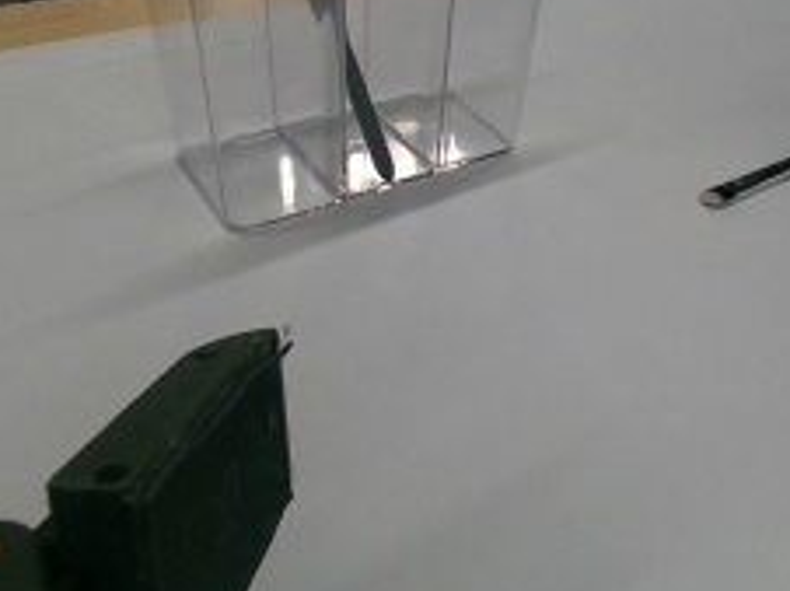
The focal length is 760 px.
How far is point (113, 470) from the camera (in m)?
0.067
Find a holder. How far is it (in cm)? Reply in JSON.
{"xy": [344, 22], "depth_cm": 23.4}
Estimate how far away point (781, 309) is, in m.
0.272
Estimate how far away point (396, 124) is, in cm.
27.5
